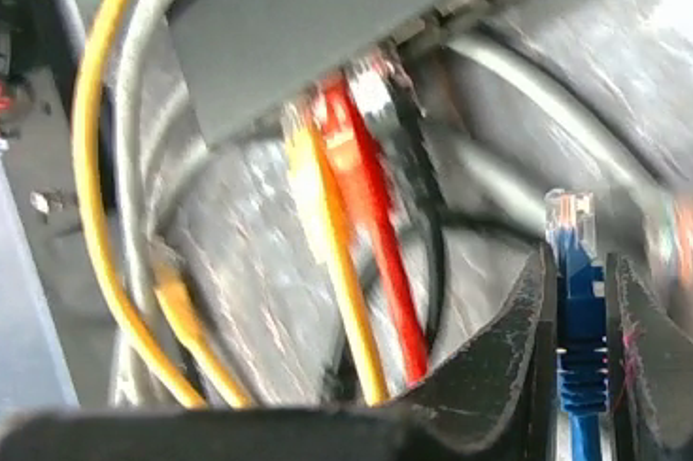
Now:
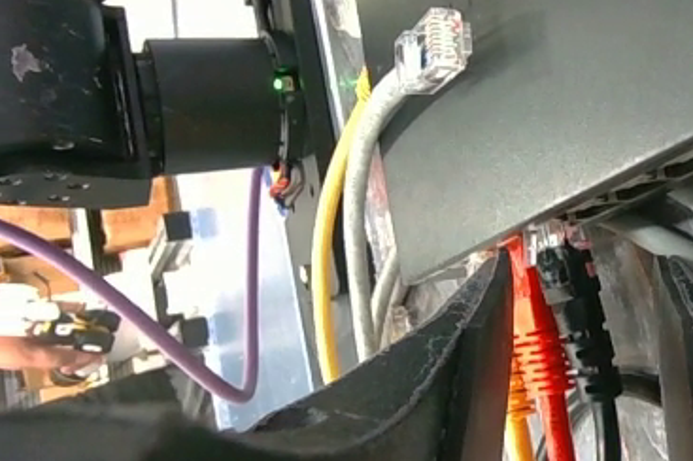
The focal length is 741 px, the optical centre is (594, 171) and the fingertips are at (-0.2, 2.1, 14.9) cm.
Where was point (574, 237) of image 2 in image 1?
[395, 71]
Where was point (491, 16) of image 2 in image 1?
out of view
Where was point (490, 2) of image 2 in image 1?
out of view
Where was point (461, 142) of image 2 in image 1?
out of view
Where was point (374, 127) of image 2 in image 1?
out of view
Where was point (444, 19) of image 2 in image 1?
out of view
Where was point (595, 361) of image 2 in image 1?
[424, 173]
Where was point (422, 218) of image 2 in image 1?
[228, 75]
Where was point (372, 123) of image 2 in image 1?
out of view
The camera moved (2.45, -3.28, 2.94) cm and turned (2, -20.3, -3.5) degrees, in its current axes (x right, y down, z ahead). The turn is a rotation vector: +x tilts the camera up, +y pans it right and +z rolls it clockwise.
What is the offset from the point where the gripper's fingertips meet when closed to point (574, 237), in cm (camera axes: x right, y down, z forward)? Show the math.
In image 1: (395, 71)
Lens distortion: small
Corrected for the turn = (395, 71) rotated by (-2, 20.3, 3.5) degrees = (668, 96)
Parallax in y = 96 - 237 = -141 px
Pixels from centre = 96 - 171 = -75 px
Depth = (focal length * move down - pixels from centre * move ahead) / parallax = (741 * (-3.28) - (-75) * 2.94) / (-141) = (-2430.48 - (-220.5)) / (-141) = -2209.98 / (-141) = 15.7 cm
Right of the camera = (x - centre x) * depth / focal length = (574 - 594) * 15.7 / 741 = -0.4 cm
Down from the camera = (y - centre y) * depth / focal length = (237 - 171) * 15.7 / 741 = 1.4 cm
From the fingertips = (right, down, depth) - fingertips = (-0.4, 1.4, 15.7) - (-0.2, 2.1, 14.9) = (-0.2, -0.7, 0.8) cm
Between the fingers? maybe
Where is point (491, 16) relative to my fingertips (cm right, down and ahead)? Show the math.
In image 1: out of view, so can't triangulate
Depth ≈ 14.8 cm
Right of the camera = (x - centre x) * depth / focal length = (491 - 594) * 14.8 / 741 = -2.1 cm
Down from the camera = (y - centre y) * depth / focal length = (16 - 171) * 14.8 / 741 = -3.1 cm
From the fingertips = (right, down, depth) - fingertips = (-2.1, -3.1, 14.8) - (-0.2, 2.1, 14.9) = (-1.9, -5.2, -0.1) cm
Between the fingers? no
